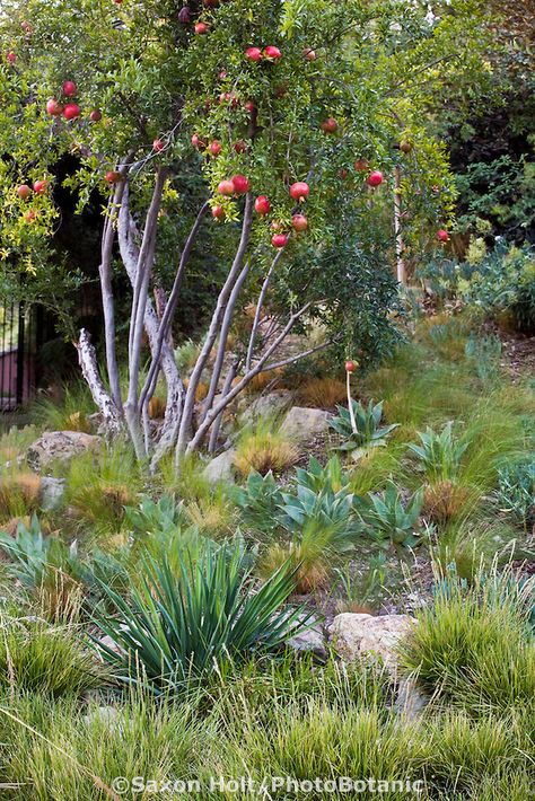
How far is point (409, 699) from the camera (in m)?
2.633
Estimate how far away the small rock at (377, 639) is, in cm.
299.6
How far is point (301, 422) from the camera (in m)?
5.578
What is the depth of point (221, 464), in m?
5.145
